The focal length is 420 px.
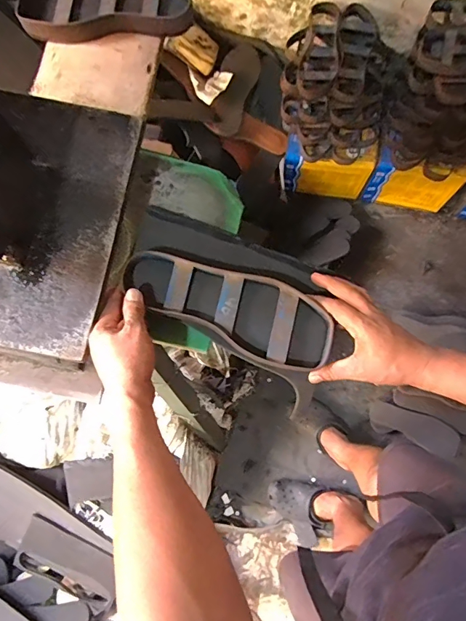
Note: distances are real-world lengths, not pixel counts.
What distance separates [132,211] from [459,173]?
0.969 metres

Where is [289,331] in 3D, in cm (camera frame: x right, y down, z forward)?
(6.9, 2.7, 50.4)

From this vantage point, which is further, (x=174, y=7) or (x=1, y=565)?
(x=1, y=565)

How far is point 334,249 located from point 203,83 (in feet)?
1.915

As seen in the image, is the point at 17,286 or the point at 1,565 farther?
the point at 1,565

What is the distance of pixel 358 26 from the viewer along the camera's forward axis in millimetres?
1031

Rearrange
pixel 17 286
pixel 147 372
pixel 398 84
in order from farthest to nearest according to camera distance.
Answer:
pixel 398 84 > pixel 17 286 > pixel 147 372

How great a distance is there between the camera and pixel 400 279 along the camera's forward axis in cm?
136.1

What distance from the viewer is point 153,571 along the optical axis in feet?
0.889

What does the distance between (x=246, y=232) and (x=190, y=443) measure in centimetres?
59.2

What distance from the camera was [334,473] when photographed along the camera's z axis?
1196 millimetres

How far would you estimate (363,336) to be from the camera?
46.4 centimetres

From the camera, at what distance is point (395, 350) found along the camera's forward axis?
17.84 inches

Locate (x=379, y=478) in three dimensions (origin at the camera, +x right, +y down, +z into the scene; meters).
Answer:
(0.258, 0.297, 0.713)

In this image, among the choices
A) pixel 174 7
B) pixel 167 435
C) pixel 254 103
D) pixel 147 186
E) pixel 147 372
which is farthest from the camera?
pixel 254 103

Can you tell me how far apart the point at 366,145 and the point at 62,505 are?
1.216 metres

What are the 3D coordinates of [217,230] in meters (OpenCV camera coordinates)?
(-0.020, -0.103, 0.557)

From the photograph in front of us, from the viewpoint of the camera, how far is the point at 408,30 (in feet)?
3.430

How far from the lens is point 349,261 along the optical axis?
1.381m

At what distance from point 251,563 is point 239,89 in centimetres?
126.9

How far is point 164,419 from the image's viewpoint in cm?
97.4

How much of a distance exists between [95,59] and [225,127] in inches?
20.71
